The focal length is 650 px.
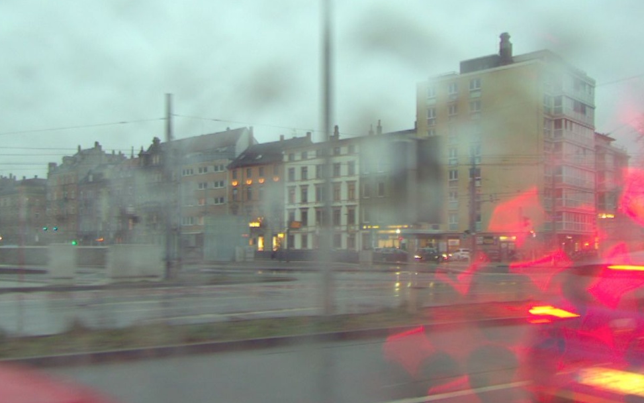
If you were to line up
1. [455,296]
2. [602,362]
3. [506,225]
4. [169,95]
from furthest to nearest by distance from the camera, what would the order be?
[506,225]
[169,95]
[455,296]
[602,362]

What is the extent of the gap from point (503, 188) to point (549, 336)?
269ft

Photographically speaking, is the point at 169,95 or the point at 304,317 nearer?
the point at 304,317

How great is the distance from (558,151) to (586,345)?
85075 mm

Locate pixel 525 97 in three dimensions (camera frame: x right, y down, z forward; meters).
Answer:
(23.53, -11.78, 83.62)

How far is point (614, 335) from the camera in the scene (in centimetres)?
496

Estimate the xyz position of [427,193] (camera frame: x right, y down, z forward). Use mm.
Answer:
(1920, -136, 12819)

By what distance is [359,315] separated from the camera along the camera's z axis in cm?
1161

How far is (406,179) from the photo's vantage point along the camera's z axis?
43.1ft

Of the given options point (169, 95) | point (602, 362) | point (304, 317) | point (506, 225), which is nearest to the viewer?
point (602, 362)

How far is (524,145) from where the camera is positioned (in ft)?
274

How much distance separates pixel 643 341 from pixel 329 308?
675 cm

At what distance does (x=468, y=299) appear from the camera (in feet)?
51.6

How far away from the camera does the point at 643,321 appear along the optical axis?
486 cm

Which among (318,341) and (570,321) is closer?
(570,321)

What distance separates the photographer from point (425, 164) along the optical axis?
42.1ft

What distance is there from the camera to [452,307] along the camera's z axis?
13.0 meters

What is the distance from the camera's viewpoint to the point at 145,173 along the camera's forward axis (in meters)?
34.8

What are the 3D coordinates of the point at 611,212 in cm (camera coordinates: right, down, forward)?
(2648, 113, 6667)

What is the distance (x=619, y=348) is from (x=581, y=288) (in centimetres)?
47

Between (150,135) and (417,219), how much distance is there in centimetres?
2475

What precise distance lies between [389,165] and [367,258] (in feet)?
132

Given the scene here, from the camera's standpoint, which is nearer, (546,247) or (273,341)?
(273,341)
